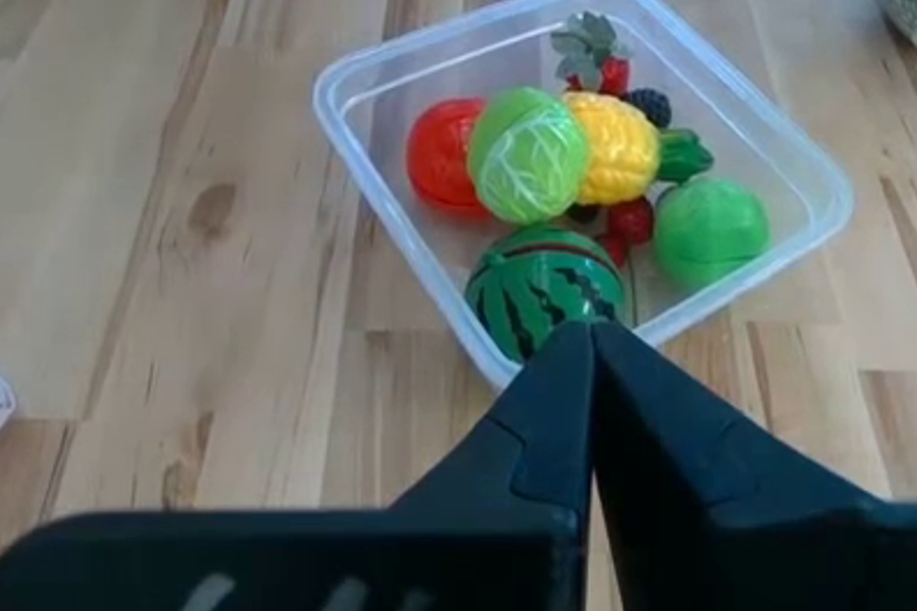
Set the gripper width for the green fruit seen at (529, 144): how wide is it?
4.7 centimeters
